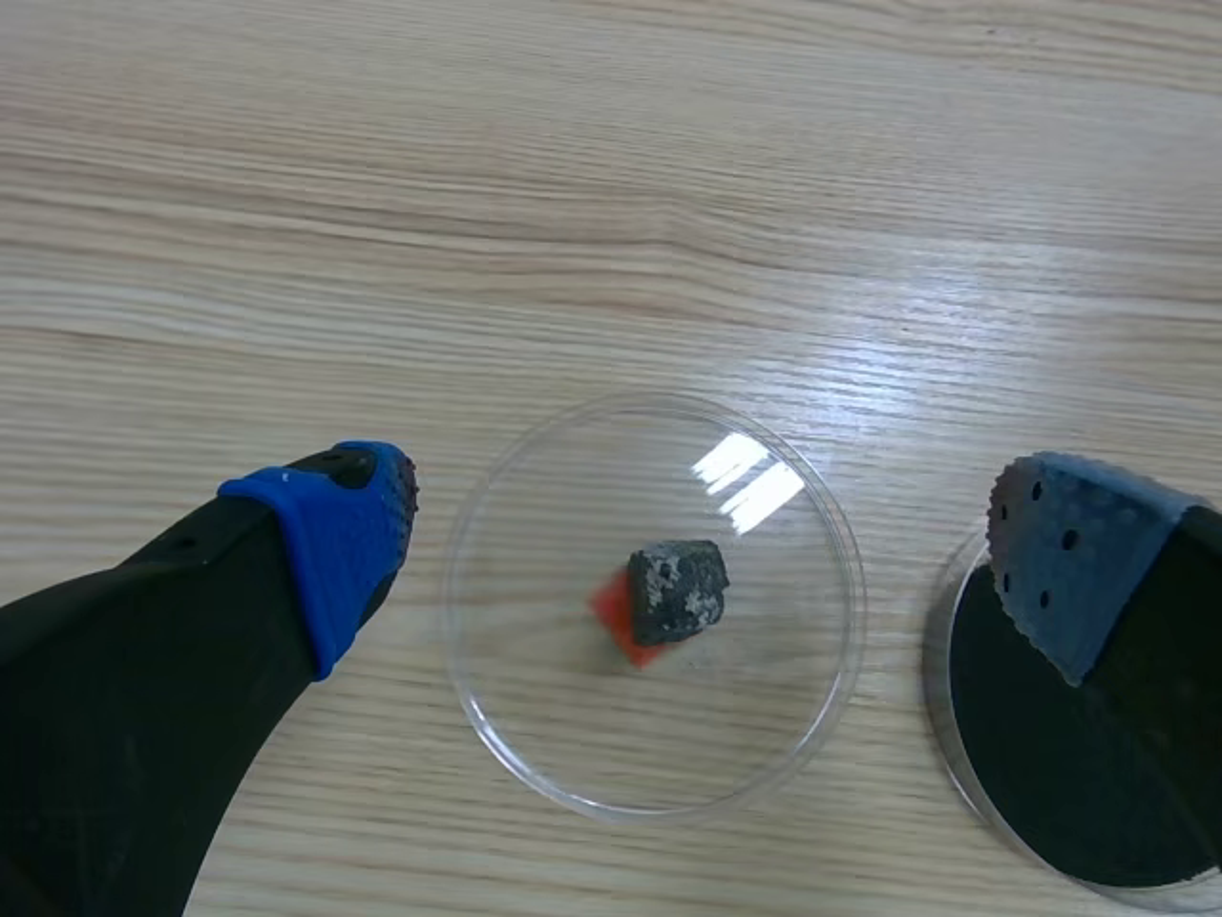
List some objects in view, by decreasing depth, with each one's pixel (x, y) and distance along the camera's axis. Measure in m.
1. red square piece: [611, 604]; 0.171 m
2. clear petri dish: [726, 715]; 0.167 m
3. petri dish with black contents: [1037, 757]; 0.165 m
4. dark gray rock: [676, 589]; 0.151 m

